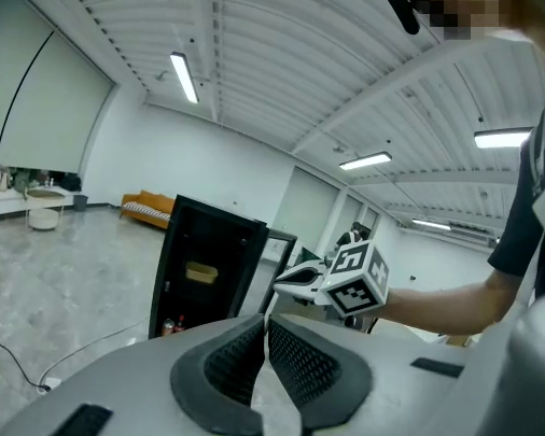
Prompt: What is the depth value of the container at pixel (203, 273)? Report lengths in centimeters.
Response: I'd say 75.5 cm.

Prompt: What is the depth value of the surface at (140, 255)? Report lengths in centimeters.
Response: I'd say 182.7 cm.

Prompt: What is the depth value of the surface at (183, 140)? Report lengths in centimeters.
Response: I'd say 347.7 cm.

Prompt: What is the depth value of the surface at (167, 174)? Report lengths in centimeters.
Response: I'd say 341.8 cm.

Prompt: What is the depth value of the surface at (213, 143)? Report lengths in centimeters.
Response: I'd say 369.3 cm.

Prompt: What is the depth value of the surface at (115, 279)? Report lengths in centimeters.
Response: I'd say 118.2 cm.

